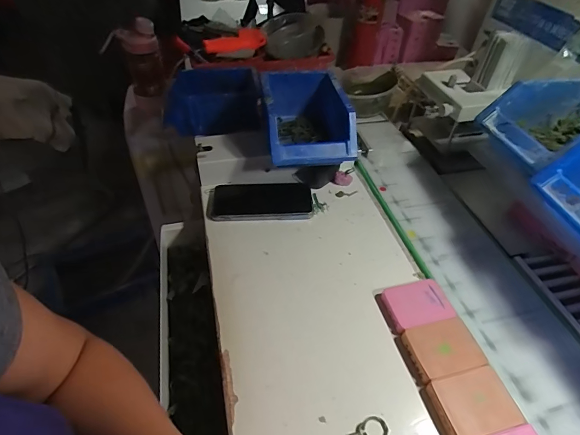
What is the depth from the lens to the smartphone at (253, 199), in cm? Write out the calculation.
Edges: (207, 202), (313, 200)
Real size across the line of sight ~ 15.6 cm
Size in pixels = sqrt((313 - 207)**2 + (202 - 200)**2) = 106 px
Focal length ~ 360 px
Distance = focal length * real size / size in pixels = 360 * 15.6 / 106 = 53.0 cm
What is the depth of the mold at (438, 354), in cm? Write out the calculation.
Edges: (410, 360), (475, 339)
Real size across the line of sight ~ 7.1 cm
Size in pixels = sqrt((475 - 410)**2 + (360 - 339)**2) = 68 px
Distance = focal length * real size / size in pixels = 360 * 7.1 / 68 = 37.6 cm
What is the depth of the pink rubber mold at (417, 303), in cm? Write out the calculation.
Edges: (383, 314), (445, 295)
Real size across the line of sight ~ 7.4 cm
Size in pixels = sqrt((445 - 383)**2 + (314 - 295)**2) = 65 px
Distance = focal length * real size / size in pixels = 360 * 7.4 / 65 = 41.0 cm
